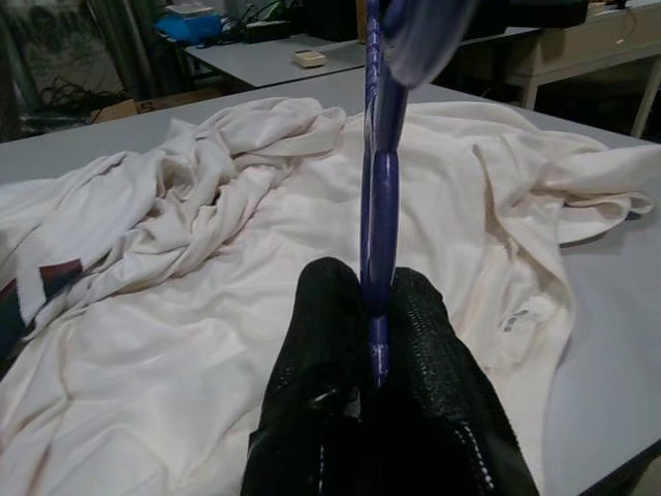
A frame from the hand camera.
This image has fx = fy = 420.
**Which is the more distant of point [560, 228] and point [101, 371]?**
Point [560, 228].

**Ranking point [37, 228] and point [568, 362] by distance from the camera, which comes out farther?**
Point [37, 228].

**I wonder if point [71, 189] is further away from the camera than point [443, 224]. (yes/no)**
Yes.

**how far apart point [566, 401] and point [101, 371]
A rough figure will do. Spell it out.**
Two hundred twenty-two millimetres.

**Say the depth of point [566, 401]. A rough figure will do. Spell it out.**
One hundred eighty-nine millimetres.

